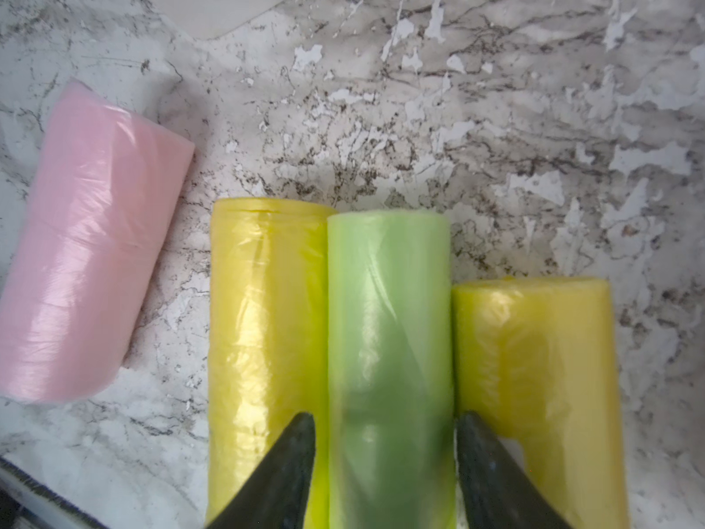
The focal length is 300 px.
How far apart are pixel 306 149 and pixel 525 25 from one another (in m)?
0.109

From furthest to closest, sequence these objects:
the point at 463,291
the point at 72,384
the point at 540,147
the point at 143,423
the point at 143,423 → the point at 72,384 → the point at 540,147 → the point at 463,291

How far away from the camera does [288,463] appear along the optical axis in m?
0.074

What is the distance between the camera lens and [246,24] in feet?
0.521

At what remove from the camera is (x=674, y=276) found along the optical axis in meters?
0.103

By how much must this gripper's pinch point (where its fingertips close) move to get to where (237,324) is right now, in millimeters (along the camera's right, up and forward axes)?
(-49, 31, 12)

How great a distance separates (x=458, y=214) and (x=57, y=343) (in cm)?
18.7

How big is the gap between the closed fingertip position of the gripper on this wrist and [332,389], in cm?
2.0

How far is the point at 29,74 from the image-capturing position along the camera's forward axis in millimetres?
207

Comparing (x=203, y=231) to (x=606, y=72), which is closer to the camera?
(x=606, y=72)

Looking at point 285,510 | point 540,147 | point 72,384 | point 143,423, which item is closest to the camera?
point 285,510

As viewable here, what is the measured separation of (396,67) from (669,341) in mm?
155

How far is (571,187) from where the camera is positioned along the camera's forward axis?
114 mm

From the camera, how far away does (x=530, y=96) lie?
0.387 feet

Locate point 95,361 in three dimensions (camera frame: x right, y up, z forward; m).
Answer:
(-0.124, -0.044, 0.157)

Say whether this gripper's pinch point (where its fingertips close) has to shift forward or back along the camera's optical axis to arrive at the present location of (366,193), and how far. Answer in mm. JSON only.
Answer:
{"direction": "forward", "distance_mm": 45}

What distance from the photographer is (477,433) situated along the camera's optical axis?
0.079 meters

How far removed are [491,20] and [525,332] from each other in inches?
4.87

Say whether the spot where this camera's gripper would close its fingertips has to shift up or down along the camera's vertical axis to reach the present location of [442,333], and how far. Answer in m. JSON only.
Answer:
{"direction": "up", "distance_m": 0.030}

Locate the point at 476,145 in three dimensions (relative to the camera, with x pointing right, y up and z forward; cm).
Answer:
(5.5, 4.8, 12.5)

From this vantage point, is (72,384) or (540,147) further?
(72,384)

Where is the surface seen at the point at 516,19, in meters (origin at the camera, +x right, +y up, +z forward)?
(0.070, 0.097, 0.120)

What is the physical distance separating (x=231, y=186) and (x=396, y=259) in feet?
0.374

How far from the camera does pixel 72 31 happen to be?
0.641ft

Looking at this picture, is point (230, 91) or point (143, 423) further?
point (143, 423)

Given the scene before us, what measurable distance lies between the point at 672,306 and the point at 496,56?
0.387 feet

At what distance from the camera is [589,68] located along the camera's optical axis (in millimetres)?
111
